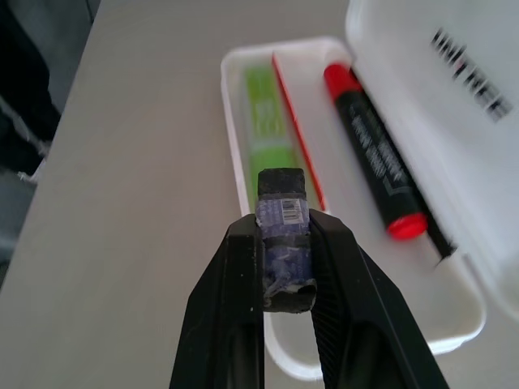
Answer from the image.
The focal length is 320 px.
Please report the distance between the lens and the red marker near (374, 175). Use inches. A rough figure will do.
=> The red marker near (374, 175) appears at a camera distance of 6 in.
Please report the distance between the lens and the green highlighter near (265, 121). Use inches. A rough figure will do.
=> The green highlighter near (265, 121) appears at a camera distance of 8 in.
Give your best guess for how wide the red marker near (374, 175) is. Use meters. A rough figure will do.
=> The true width of the red marker near (374, 175) is 0.02 m.
